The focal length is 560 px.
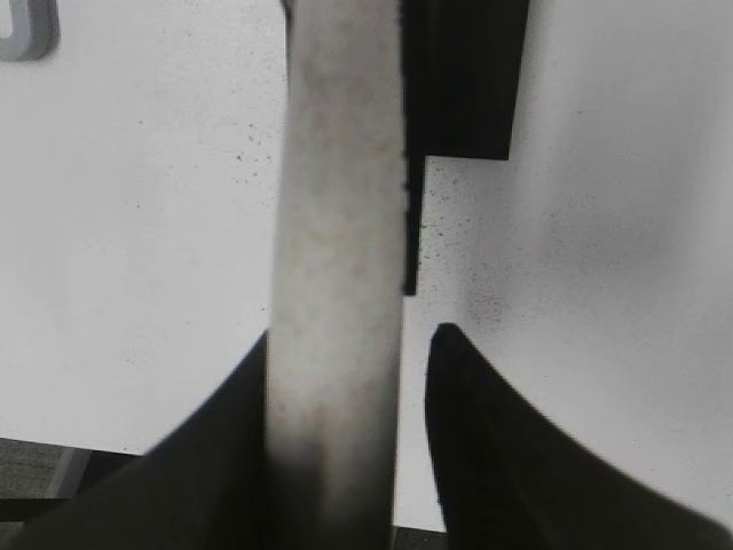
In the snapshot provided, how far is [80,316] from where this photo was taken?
0.818 feet

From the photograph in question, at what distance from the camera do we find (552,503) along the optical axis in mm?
62

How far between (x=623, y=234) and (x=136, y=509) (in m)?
0.191

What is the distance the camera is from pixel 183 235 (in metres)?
0.228

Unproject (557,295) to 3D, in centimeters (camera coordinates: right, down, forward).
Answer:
(7.4, 1.6, 22.0)

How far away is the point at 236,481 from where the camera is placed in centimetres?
7.0

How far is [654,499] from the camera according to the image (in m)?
0.064

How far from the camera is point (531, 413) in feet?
0.278

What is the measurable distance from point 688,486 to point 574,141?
16.6cm

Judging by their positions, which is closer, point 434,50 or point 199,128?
point 434,50

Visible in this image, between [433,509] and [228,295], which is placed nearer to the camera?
[228,295]

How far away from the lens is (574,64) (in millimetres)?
187

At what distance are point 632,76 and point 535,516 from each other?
0.168m

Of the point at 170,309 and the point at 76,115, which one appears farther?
the point at 170,309

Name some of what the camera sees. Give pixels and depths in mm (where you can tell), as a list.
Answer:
- holder [464,81]: 187 mm
- handle [337,229]
- board [149,252]: 233 mm

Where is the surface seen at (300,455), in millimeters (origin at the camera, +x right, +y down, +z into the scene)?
(-9, 28, 77)

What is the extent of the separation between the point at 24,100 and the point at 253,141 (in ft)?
0.288

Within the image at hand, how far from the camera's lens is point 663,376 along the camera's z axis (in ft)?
0.751
